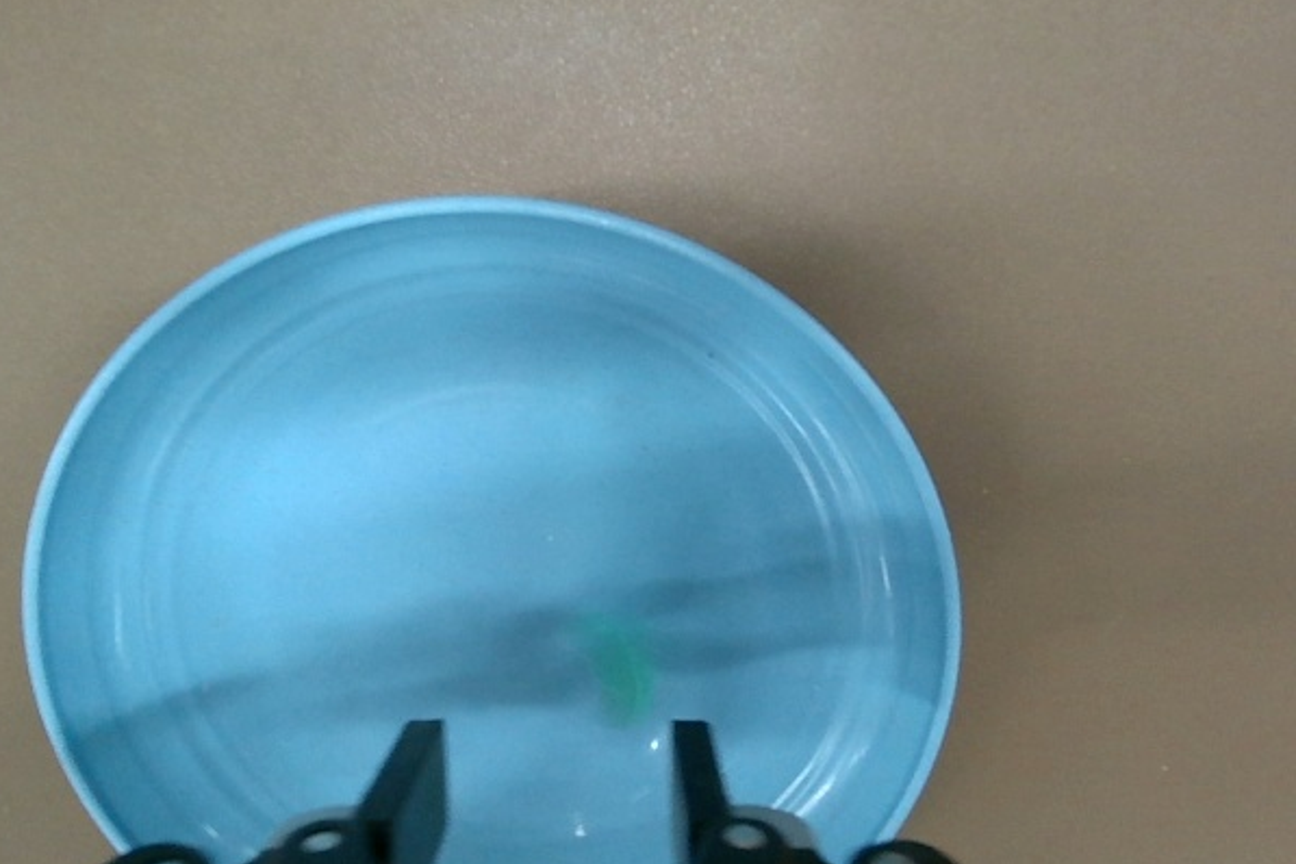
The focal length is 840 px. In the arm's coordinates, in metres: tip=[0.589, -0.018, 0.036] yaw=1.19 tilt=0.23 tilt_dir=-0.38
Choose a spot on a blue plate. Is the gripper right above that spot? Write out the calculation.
Blue plate: at (506, 469)
Going straight down, the gripper lands at: (564, 660)
Offset right in the picture ≈ -0.011 m
Offset up in the picture ≈ 0.047 m
Picture right, in the arm's axes = (cos(yaw), sin(yaw)) = (cos(1.19), sin(1.19)) = (0.372, 0.928)
Picture up, in the arm's axes = (-sin(yaw), cos(yaw)) = (-0.928, 0.372)
Move = offset right × picture right + offset up × picture up = -0.011 × (0.372, 0.928) + 0.047 × (-0.928, 0.372) = (-0.048, 0.007) m
Goal = tip + move = (0.589, -0.018) + (-0.048, 0.007) = (0.541, -0.011) m
Distance to move = √((-0.048)² + 0.007²) = 0.049 m
Lined up (within 0.02 m)? 0.049 ≥ 0.02, so no
